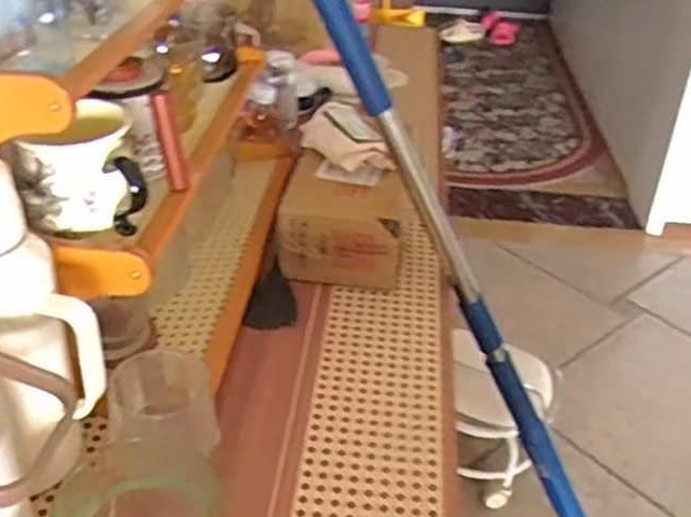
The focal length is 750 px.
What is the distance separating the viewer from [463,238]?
2.04 meters

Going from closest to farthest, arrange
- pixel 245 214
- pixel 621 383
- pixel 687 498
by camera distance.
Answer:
pixel 245 214 → pixel 687 498 → pixel 621 383

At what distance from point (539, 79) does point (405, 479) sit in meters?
2.40

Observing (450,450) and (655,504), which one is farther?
(655,504)

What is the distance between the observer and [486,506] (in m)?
1.47

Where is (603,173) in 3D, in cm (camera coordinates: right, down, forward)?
(77.2, -25.4, 225.2)

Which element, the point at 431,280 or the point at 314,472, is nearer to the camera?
the point at 314,472

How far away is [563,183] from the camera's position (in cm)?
222.5

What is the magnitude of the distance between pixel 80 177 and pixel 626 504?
132.3cm

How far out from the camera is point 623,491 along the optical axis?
5.005 feet

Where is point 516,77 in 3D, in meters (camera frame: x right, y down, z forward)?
(0.637, -0.676, 2.774)

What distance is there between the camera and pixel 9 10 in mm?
477

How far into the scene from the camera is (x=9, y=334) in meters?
0.49

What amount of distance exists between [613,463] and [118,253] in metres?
1.31

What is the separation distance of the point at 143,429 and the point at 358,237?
305 mm

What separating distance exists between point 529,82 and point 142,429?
2462mm

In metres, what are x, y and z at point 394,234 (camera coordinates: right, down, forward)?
(0.049, -0.025, 0.758)

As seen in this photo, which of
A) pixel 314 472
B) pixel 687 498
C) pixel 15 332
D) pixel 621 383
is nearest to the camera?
pixel 15 332

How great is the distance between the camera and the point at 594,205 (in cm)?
224.8

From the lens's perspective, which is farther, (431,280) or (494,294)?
(494,294)

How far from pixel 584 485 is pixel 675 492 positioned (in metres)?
0.17

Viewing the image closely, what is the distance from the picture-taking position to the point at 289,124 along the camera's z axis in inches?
41.88

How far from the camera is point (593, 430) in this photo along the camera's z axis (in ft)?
5.35
